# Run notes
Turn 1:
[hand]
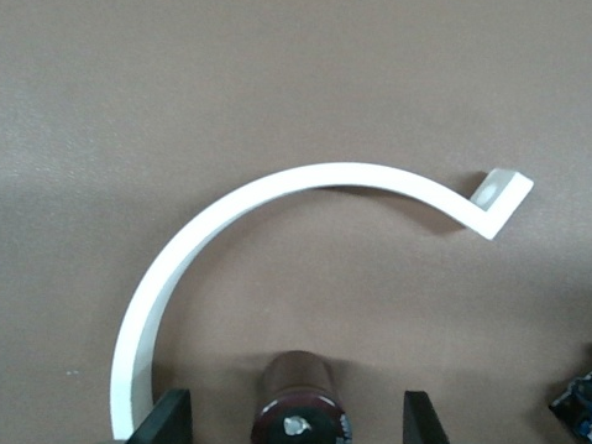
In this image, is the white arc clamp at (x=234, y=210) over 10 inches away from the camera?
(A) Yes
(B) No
(B)
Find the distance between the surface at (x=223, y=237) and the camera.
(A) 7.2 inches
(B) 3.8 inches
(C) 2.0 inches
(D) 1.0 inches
(A)
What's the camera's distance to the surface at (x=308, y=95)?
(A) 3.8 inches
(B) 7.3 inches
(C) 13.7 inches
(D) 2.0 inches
(B)
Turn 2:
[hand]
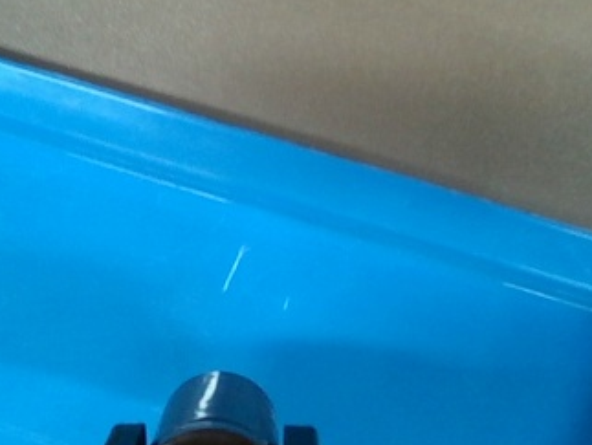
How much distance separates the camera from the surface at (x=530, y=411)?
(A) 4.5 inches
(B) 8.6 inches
(B)
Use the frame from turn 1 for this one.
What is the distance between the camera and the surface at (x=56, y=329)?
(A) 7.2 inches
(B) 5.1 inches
(A)
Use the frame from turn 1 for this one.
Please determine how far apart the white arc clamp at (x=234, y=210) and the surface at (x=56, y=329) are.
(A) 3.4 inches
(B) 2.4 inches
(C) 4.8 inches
(A)
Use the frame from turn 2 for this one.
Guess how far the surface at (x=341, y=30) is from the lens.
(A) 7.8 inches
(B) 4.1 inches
(A)
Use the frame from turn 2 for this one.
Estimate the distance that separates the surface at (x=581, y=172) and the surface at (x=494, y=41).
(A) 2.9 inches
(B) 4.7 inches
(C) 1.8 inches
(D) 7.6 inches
(C)
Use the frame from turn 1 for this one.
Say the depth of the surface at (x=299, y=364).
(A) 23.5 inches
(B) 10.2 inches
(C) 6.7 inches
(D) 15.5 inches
(C)
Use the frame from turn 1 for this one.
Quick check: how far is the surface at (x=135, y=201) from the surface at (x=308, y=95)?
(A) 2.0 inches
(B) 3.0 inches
(B)
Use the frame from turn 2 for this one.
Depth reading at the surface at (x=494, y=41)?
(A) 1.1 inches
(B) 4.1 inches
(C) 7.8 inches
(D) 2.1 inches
(C)
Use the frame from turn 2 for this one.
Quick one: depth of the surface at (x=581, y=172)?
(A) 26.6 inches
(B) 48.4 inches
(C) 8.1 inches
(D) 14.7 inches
(C)
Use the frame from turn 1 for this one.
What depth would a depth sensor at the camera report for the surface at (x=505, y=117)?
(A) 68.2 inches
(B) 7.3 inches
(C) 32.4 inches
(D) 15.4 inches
(B)
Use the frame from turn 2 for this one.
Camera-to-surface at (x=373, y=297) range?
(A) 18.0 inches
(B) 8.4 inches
(B)
